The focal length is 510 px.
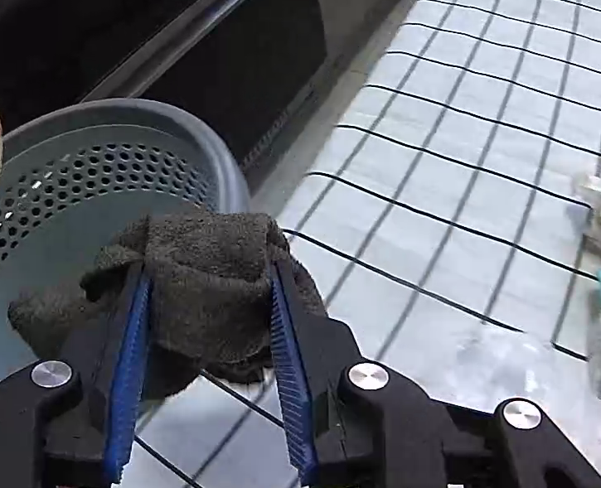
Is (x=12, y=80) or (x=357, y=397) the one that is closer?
(x=357, y=397)

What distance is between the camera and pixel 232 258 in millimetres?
123

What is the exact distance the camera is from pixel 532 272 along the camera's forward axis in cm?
25.4

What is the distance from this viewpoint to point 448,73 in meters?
0.357

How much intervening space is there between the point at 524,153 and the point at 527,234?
6.4 cm

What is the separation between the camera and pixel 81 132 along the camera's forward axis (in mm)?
374

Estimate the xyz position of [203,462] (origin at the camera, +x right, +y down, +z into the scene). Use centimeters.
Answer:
(-4.1, 10.4, 22.0)

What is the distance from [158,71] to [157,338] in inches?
21.48

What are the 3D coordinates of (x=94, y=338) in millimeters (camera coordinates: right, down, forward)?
(-37, 18, 87)

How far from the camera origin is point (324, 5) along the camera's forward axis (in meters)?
0.882

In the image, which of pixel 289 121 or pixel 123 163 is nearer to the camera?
pixel 123 163

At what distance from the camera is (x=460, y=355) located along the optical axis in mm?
237

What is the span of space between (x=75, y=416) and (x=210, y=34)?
0.658 meters

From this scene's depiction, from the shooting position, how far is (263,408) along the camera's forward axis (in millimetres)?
234

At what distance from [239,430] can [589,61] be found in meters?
0.364

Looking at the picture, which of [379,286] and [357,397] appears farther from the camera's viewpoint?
[379,286]

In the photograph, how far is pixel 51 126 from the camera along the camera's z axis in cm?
36.5

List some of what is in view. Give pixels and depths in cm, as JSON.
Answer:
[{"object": "dark cloth", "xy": [196, 268], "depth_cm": 11.5}, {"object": "tabletop", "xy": [577, 60], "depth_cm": 34.7}]
